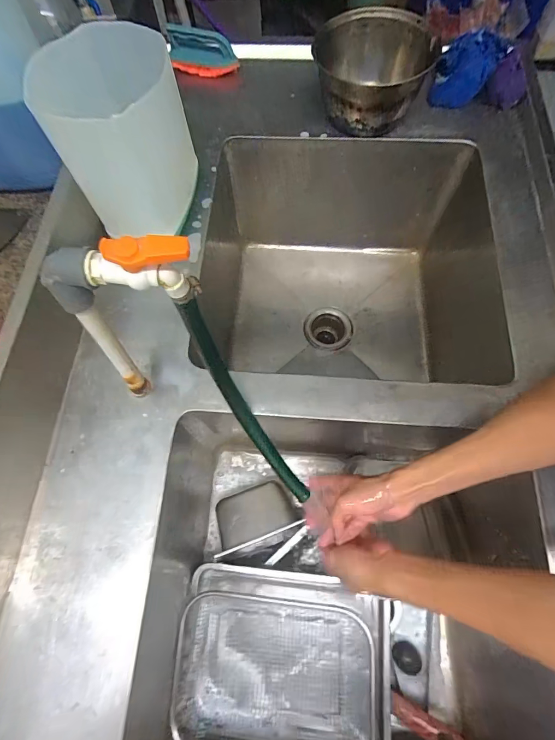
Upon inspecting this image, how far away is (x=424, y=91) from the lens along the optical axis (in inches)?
26.51

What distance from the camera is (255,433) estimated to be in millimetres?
478

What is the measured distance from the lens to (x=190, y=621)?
600 millimetres

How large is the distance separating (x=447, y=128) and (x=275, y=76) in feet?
1.162

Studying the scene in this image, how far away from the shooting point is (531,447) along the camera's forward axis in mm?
371

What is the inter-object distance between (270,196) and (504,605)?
0.789 meters

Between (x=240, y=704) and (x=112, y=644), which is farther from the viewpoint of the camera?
(x=240, y=704)

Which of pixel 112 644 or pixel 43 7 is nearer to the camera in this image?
pixel 112 644

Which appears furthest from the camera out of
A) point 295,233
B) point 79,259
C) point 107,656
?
point 295,233

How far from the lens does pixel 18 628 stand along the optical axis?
1.362 feet

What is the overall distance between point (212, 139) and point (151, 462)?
573 mm

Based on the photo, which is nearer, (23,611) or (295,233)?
(23,611)

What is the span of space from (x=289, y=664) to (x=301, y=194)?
34.88 inches

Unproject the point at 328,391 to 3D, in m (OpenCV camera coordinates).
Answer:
(0.068, 0.029, 0.490)

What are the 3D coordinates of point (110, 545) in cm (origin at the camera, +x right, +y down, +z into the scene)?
(-19.8, 20.9, 43.1)

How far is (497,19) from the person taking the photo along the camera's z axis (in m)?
1.768

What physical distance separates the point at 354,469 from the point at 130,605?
0.459 m

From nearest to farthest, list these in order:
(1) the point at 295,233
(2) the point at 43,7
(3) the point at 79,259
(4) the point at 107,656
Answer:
(3) the point at 79,259, (4) the point at 107,656, (2) the point at 43,7, (1) the point at 295,233

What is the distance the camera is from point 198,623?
23.66 inches

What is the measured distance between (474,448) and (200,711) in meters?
0.577

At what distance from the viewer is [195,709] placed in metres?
0.560

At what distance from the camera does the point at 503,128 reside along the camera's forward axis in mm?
653

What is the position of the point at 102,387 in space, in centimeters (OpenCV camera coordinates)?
(-24.3, 2.5, 50.3)
